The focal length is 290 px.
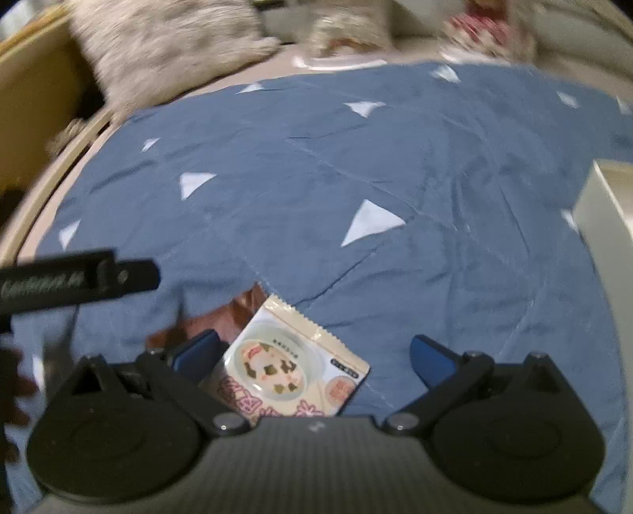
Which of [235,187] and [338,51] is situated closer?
[235,187]

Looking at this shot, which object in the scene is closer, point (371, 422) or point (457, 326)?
point (371, 422)

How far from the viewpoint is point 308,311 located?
0.551ft

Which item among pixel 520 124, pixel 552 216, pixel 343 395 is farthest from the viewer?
pixel 520 124

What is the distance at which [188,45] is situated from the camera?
1.194 ft

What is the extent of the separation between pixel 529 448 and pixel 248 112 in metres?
0.369

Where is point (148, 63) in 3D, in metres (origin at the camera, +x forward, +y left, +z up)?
(0.350, 0.295, 0.357)

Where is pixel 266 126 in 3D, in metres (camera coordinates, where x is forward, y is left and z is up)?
(0.282, 0.055, 0.152)

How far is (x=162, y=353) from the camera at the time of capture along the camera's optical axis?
0.306ft

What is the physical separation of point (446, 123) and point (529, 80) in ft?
0.626

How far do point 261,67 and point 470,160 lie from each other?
1.489 feet

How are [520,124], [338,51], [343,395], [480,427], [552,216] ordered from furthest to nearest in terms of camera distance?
1. [338,51]
2. [520,124]
3. [552,216]
4. [343,395]
5. [480,427]

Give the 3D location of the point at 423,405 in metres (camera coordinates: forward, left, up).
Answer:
(0.063, -0.025, -0.033)

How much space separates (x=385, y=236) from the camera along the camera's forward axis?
0.600 feet

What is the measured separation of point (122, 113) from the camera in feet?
1.290

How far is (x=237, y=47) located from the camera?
419 millimetres

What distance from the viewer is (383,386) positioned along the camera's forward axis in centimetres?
13.8

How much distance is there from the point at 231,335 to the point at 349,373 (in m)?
0.067

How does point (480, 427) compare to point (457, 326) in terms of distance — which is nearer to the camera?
point (480, 427)

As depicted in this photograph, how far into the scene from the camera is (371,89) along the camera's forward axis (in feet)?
0.947

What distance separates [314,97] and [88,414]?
0.349m

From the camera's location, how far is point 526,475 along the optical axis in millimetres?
33

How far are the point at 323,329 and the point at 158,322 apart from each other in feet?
0.370
